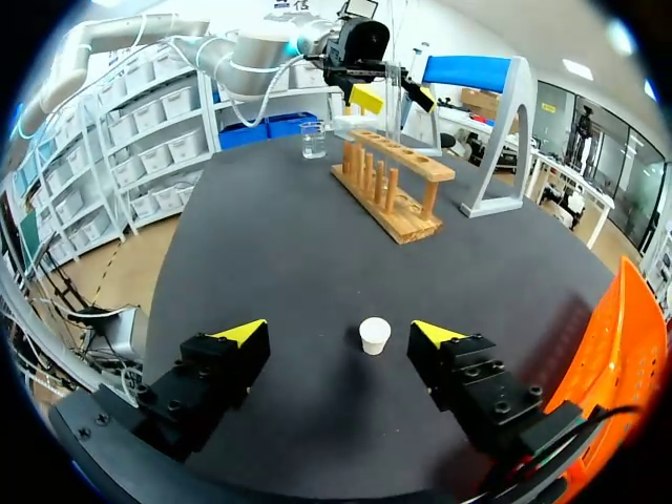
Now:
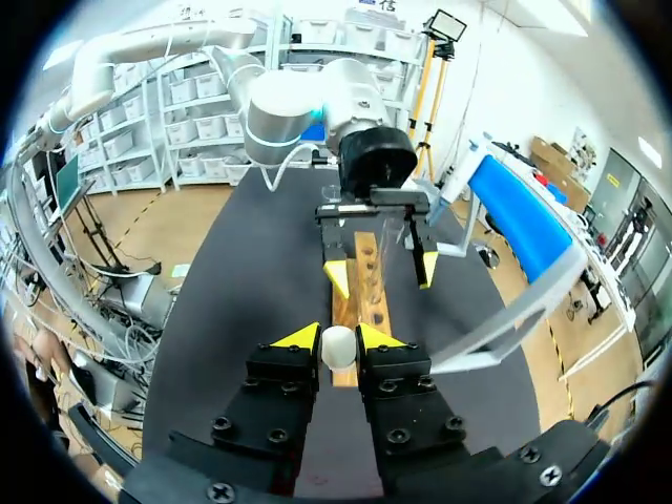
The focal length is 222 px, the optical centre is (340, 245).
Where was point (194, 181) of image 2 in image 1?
[151, 219]
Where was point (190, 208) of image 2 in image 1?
[154, 245]
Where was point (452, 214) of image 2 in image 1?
[414, 138]
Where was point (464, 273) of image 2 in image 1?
[448, 163]
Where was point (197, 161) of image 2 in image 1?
[150, 197]
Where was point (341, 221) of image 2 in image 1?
[325, 148]
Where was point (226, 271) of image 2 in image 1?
[223, 205]
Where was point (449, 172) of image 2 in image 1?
hidden
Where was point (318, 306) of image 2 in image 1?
[337, 196]
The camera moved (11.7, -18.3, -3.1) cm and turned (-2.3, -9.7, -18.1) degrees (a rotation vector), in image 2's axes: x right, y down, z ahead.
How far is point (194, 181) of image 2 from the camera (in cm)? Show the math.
Match in image 1: (151, 219)
Lens distortion: too large to triangulate
Estimated depth ≈ 191.9 cm
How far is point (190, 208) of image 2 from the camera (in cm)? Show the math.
Match in image 1: (154, 245)
Lens distortion: too large to triangulate
Estimated depth ≈ 175.4 cm
